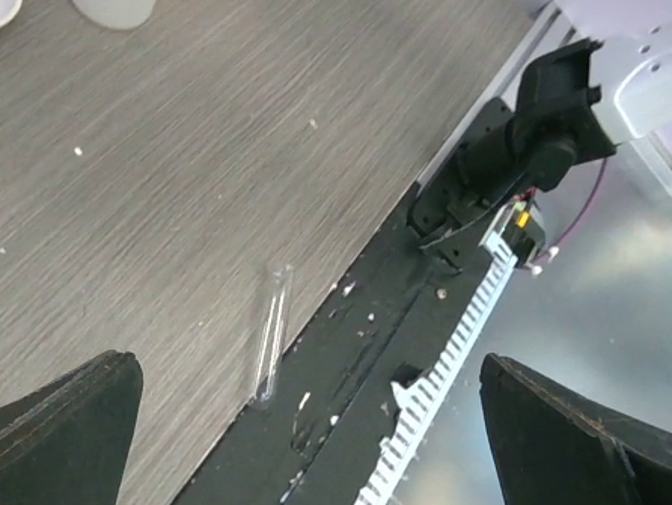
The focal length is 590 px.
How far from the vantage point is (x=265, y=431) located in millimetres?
389

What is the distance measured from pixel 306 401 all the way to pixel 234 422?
55 mm

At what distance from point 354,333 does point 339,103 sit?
0.20m

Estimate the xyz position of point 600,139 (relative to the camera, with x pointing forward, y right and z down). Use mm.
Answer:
(439, 192, -82)

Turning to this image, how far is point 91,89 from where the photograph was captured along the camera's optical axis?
15.51 inches

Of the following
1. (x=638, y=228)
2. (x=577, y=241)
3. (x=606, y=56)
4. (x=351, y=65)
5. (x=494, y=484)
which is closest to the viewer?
(x=606, y=56)

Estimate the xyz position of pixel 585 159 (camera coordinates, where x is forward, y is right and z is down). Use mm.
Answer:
(459, 190, -71)

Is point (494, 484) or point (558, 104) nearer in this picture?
point (558, 104)

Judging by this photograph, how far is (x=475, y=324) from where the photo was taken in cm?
51.7

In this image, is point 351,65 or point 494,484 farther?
point 351,65

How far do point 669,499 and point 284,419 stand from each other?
1.141 feet

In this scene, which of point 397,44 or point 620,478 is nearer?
point 620,478

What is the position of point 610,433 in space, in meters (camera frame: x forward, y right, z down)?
(0.089, 0.042, 0.028)

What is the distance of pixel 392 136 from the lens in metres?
0.53

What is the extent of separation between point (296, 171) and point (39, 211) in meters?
0.19

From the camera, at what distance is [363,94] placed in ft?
1.72

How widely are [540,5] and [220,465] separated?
652 mm

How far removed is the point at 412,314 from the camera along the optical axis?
1.581 feet

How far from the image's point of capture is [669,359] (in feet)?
2.16

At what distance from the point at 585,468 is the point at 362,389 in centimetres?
35.2

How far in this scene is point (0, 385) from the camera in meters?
0.32

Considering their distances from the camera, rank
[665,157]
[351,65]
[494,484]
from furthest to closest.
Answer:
[665,157] > [351,65] > [494,484]

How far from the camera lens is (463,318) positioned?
511mm
